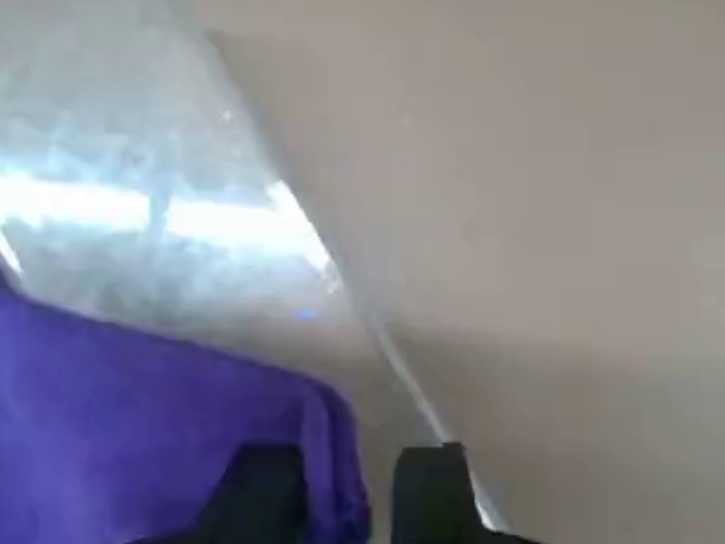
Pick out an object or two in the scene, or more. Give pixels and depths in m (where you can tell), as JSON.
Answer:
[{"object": "purple towel", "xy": [70, 409], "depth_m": 0.192}, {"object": "clear acrylic storage rack", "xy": [125, 157]}]

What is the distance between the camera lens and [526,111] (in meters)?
0.340

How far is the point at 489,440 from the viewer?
1.108 ft

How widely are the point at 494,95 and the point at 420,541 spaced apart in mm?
270

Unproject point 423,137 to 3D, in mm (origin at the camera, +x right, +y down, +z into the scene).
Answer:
(30, -66, 339)

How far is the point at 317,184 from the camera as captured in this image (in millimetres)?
336

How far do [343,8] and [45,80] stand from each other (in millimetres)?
181

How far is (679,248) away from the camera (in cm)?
34.2

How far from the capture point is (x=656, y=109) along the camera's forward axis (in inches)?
13.48

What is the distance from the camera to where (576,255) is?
0.340 meters

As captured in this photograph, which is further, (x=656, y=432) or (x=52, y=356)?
(x=656, y=432)

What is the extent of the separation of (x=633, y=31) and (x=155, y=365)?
289mm

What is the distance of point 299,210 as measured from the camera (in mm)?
336

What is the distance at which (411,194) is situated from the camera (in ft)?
1.108

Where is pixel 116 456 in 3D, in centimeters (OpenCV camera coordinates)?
(-6.6, 5.0, 18.8)

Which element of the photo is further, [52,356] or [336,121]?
[336,121]

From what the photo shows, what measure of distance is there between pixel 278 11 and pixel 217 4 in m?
0.029
